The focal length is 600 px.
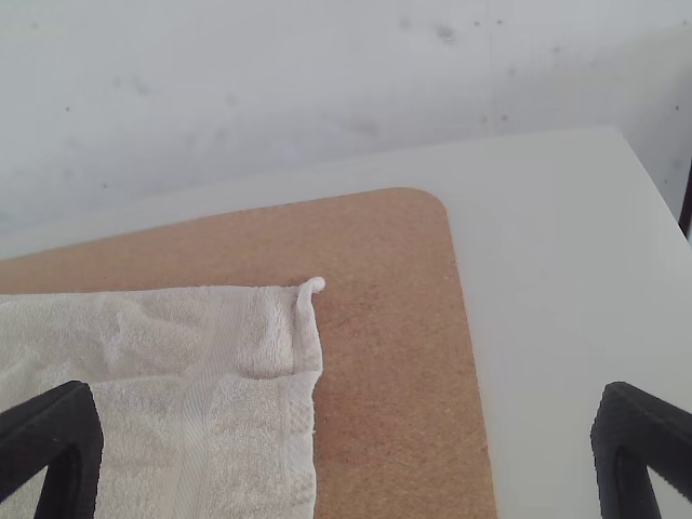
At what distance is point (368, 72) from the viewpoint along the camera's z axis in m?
0.731

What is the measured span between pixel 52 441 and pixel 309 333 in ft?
0.977

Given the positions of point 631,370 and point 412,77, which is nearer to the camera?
point 631,370

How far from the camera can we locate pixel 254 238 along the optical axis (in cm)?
46.6

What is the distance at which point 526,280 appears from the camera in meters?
0.392

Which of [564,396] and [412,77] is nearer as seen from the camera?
[564,396]

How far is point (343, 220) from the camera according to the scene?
461mm

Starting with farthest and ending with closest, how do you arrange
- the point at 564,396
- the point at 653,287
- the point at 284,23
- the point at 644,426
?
the point at 284,23 > the point at 653,287 > the point at 564,396 > the point at 644,426

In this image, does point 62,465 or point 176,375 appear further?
point 176,375

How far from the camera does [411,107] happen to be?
0.772 metres

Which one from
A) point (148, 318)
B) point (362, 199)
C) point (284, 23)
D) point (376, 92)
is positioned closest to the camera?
point (148, 318)

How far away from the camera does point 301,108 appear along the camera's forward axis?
76.4 centimetres

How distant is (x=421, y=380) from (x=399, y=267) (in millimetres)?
95

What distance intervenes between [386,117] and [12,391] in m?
0.590

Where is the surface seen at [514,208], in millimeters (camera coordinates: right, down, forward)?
(123, -50, 444)

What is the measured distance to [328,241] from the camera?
447mm

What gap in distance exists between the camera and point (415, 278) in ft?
1.331

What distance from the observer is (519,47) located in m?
0.706

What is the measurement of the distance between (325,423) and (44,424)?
270 millimetres

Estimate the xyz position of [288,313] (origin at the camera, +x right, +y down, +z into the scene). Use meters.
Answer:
(-0.044, 0.027, 0.397)

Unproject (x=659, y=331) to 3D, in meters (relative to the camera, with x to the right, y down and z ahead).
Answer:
(0.199, 0.038, 0.339)

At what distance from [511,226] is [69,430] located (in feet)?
1.266

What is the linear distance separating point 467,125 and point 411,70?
120mm
